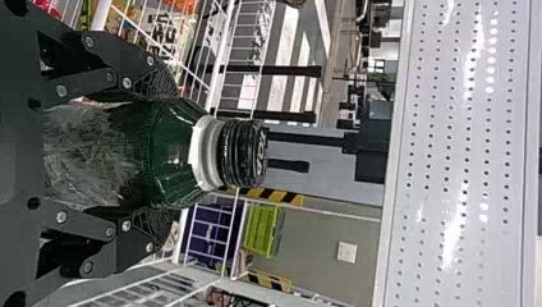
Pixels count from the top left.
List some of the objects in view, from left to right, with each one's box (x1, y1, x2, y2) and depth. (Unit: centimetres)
- green plastic crate: [244, 205, 285, 258], 182.7 cm
- white perforated metal shelf: [373, 0, 542, 307], 39.4 cm

